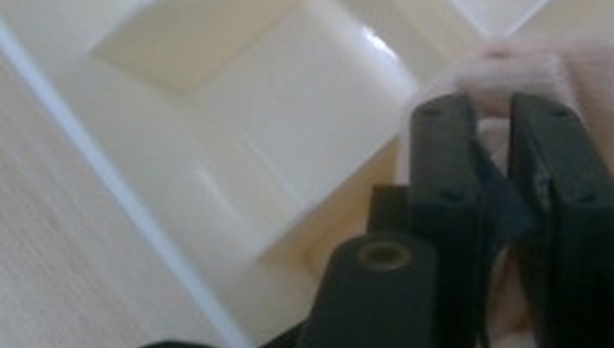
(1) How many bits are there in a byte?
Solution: Eight
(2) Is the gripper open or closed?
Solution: Slightly open
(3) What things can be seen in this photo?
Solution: A black gripper, a pale pinkish piece of fabric, and a cream-coloured tray with compartments on a light wooden surface are in view.
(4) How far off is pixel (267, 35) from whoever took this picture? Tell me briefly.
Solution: From where the picture was taken, pixel (267, 35) is about 19 cm away.
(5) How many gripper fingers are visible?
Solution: Two
